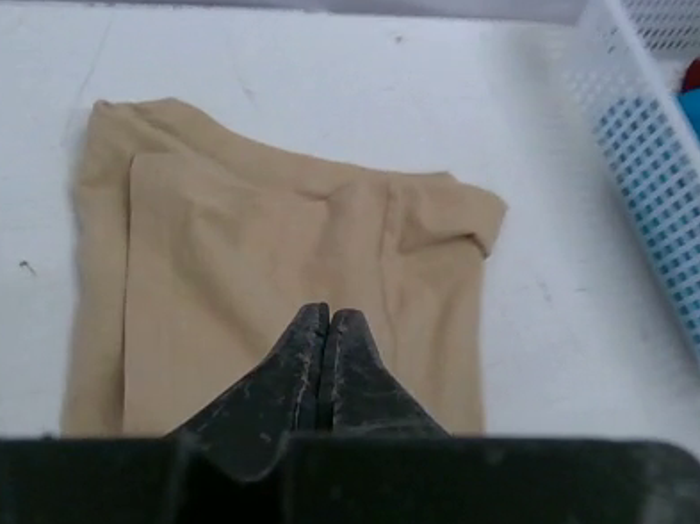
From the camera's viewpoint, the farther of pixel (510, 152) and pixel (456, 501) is pixel (510, 152).
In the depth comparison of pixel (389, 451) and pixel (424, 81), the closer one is pixel (389, 451).
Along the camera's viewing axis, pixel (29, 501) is 3 centimetres out.
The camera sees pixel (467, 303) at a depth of 43 centimetres.
